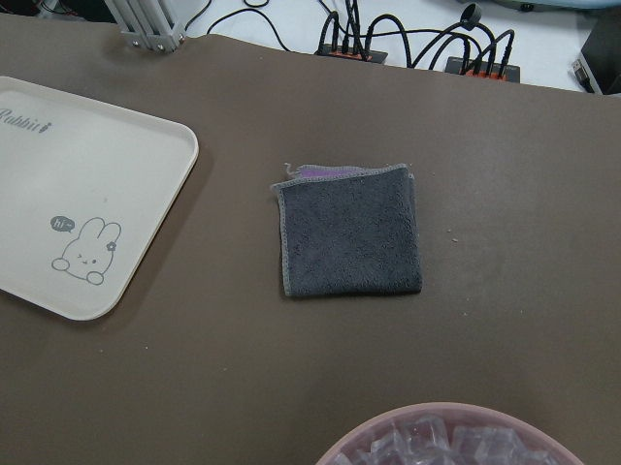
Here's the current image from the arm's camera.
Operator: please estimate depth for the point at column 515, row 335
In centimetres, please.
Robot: It's about 37.0 centimetres away.
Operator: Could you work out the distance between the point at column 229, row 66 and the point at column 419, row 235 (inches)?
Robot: It's about 11.6 inches.
